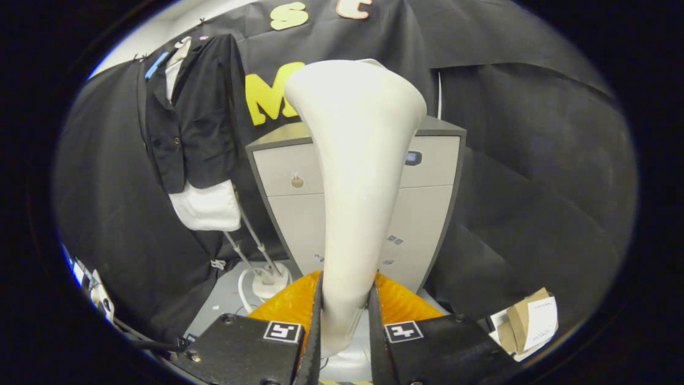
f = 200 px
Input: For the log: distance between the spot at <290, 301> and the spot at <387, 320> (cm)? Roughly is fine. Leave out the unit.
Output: 5
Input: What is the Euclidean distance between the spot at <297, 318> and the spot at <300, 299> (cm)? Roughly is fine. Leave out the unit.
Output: 2
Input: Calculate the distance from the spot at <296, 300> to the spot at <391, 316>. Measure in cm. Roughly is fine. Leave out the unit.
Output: 5
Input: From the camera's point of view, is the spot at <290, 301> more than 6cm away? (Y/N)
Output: Y
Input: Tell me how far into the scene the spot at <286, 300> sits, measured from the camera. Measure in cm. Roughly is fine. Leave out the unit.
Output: 9
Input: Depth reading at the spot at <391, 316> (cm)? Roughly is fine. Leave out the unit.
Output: 8
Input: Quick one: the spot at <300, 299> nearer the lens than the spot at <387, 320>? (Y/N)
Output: N
